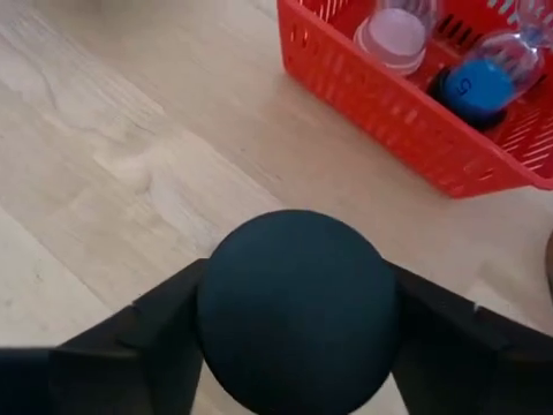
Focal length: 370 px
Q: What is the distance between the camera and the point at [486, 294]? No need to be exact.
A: ~20 centimeters
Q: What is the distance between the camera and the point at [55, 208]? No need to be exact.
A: ~18 centimeters
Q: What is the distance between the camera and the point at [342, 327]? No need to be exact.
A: ~8 centimeters
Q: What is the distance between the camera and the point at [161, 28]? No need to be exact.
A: ~23 centimeters
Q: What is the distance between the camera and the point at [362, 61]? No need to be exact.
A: ~17 centimeters
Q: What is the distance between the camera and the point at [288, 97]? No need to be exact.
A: ~22 centimeters
